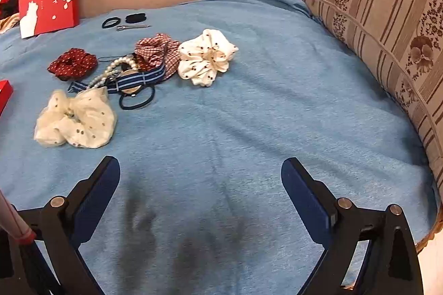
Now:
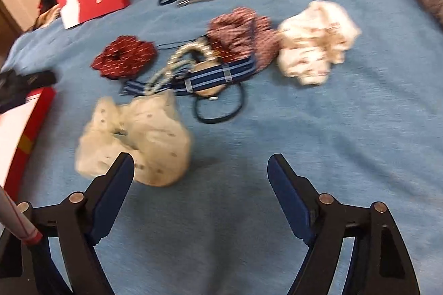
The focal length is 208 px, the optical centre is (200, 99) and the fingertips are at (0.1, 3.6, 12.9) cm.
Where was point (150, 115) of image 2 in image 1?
[90, 99]
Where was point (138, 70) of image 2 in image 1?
[83, 74]
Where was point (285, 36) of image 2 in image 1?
[181, 52]
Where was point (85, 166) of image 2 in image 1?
[42, 135]
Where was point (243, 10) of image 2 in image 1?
[162, 36]
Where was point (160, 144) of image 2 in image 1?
[95, 118]
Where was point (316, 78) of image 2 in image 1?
[202, 80]
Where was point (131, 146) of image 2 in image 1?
[76, 120]
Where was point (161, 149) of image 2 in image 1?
[95, 122]
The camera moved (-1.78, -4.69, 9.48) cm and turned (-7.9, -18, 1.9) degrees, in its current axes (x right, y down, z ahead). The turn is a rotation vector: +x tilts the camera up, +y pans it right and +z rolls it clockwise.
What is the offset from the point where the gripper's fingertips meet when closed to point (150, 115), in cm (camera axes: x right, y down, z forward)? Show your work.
In image 1: (90, 99)
Lens distortion: large, but it has little effect on this depth
Corrected for the turn = (90, 99) rotated by (7.9, 18, -1.9) degrees = (163, 74)
Disparity in y = 74 − 115 = -41 px
Pixels from centre = 74 − 99 = -25 px
Depth = (focal length × move down − pixels from centre × move ahead) / disparity = (208 × (-4.69) − (-25) × 9.48) / (-41) = (-975.52 − (-237)) / (-41) = -738.52 / (-41) = 18.0 cm
Right of the camera = (x − centre x) × depth / focal length = (150 − 200) × 18.0 / 208 = -4.3 cm
Down from the camera = (y − centre y) × depth / focal length = (115 − 99) × 18.0 / 208 = 1.4 cm
Offset = (right, down, depth) − fingertips = (-4.3, 1.4, 18.0) − (0.1, 3.6, 12.9) = (-4.4, -2.2, 5.1) cm
Would closing now pinch that exact spot? no
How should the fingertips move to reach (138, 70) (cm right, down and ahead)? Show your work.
In image 1: (83, 74)
Lens distortion: too large to triangulate
Depth by eye ≈ 25.4 cm
Right of the camera ≈ -7.9 cm
Down from the camera ≈ -3.8 cm
Offset = (right, down, depth) − fingertips = (-7.9, -3.8, 25.4) − (0.1, 3.6, 12.9) = (-8.0, -7.4, 12.5) cm
Would closing now pinch that exact spot? no
